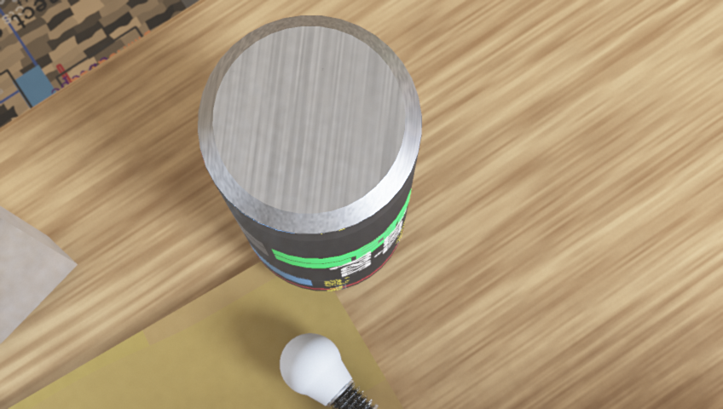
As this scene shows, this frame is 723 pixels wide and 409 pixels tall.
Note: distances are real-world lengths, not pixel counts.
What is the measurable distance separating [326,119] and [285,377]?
0.437 feet

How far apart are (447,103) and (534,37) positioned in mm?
38

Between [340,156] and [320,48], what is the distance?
0.086ft

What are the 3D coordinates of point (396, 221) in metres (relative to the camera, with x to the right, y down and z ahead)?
(0.010, 0.005, 0.368)

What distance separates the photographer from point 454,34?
0.459 metres

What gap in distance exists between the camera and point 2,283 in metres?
0.391

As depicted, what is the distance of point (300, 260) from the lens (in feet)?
1.189

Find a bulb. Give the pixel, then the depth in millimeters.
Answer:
(320, 372), 418 millimeters

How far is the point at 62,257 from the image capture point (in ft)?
1.384

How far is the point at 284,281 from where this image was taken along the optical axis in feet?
1.448

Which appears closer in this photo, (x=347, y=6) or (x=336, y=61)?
(x=336, y=61)

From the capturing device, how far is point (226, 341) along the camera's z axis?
0.438 metres

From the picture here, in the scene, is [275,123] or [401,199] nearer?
[275,123]

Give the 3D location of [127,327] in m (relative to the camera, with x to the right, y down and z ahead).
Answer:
(-0.077, 0.041, 0.442)

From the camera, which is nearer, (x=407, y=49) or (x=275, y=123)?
(x=275, y=123)

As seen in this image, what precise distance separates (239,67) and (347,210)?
42 millimetres

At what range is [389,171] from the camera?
31.1cm

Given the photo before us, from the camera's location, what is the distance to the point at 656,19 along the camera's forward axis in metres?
0.459
